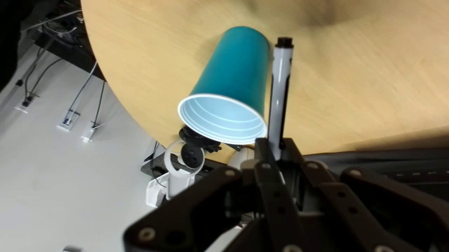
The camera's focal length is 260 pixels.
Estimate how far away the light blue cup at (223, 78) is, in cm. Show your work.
Physical span ≈ 13.3 cm
Endpoints: (221, 142), (225, 32)
Apparent span = √((225 - 221)² + (142 - 32)²) = 110 px
Distance = focal length · physical span / apparent span = 260 · 13.3 / 110 = 31.4 cm
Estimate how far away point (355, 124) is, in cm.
41.6
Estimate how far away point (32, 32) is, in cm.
159.6
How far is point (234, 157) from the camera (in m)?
0.631
